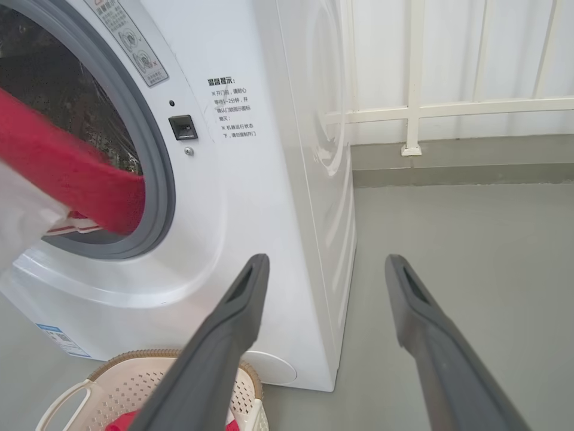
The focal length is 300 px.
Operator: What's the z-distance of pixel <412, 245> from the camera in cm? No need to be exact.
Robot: 72
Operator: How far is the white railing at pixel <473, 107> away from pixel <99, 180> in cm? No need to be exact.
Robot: 103
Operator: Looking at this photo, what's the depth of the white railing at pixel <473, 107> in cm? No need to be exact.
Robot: 89
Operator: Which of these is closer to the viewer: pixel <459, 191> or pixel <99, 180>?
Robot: pixel <99, 180>
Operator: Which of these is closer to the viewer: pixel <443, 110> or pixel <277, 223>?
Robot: pixel <277, 223>
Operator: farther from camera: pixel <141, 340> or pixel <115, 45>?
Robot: pixel <141, 340>
